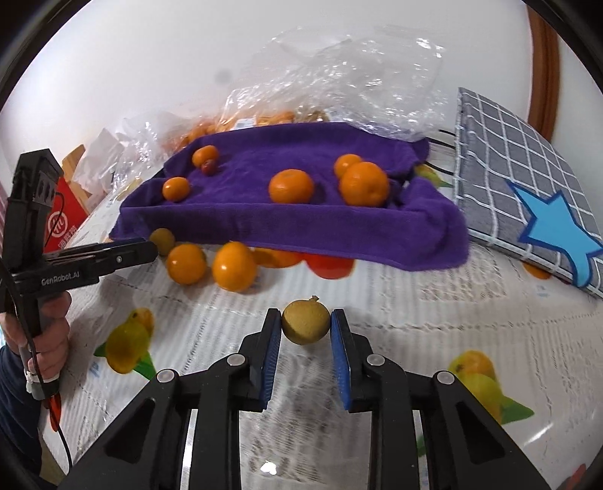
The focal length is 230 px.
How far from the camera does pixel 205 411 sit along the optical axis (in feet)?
0.157

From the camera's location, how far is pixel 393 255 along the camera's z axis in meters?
0.158

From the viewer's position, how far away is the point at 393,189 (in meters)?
0.201

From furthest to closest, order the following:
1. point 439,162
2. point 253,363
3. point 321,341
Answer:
point 439,162
point 321,341
point 253,363

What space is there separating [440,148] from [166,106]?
0.660 m

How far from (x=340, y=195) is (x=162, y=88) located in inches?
23.85

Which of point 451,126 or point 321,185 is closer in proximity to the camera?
point 321,185

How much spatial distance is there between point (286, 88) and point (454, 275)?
421mm

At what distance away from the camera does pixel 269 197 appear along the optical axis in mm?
234

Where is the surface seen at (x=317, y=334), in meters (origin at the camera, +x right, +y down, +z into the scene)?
(0.008, 0.044, 0.109)

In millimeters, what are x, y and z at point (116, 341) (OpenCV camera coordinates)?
(-160, 80, 139)

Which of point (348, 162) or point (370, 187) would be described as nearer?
point (370, 187)

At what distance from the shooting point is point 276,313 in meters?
0.112

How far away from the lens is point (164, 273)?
19.0 cm

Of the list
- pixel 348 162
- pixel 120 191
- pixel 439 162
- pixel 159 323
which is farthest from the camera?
pixel 120 191

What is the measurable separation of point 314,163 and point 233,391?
0.262 meters

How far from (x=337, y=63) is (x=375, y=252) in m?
0.342

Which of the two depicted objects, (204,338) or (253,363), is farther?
(204,338)

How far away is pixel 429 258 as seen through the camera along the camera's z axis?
0.153m

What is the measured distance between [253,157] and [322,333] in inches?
11.08

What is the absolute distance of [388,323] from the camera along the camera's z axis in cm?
13.2

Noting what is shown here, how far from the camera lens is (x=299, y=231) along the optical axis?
0.174 m

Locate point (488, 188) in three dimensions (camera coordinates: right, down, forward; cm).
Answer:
(20.3, -6.5, 18.8)
